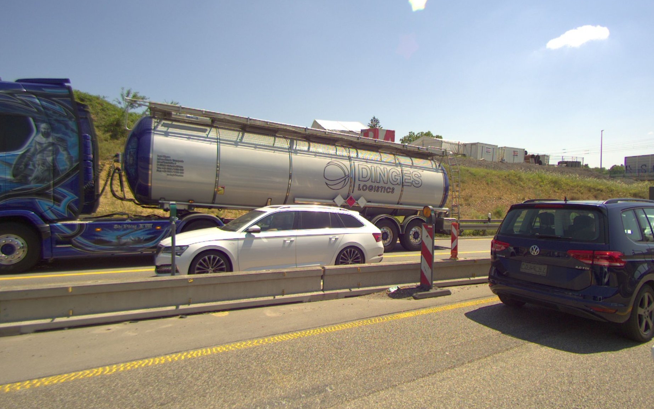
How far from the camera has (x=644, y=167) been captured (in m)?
69.8

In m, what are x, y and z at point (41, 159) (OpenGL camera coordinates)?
(-6.02, 0.91, -7.42)

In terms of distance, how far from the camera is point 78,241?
7752 millimetres

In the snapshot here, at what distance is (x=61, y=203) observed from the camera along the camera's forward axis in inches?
299

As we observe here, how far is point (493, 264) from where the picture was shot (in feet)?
13.2

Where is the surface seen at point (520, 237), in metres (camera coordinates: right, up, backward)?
(2.23, -0.36, -3.99)

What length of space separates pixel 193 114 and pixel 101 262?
4084mm

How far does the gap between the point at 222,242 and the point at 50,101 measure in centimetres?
507

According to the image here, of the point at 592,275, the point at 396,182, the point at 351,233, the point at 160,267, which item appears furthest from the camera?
the point at 396,182

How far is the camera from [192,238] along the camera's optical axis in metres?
6.50

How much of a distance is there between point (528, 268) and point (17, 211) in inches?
365

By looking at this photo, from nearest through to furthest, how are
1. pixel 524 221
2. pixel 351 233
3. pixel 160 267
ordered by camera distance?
pixel 524 221, pixel 351 233, pixel 160 267

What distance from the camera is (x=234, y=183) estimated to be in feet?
31.2

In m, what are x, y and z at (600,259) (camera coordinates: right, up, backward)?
(2.89, -0.55, -3.64)

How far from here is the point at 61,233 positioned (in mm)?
7635

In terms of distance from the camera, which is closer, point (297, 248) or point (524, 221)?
point (524, 221)

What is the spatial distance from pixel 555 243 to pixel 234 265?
16.2ft

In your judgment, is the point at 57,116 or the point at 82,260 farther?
the point at 82,260

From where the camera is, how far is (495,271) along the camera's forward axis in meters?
4.04

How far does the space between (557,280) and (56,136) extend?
369 inches

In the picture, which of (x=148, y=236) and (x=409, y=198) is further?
(x=409, y=198)

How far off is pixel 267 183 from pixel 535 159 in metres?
64.6

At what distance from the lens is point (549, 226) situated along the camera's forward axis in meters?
4.19
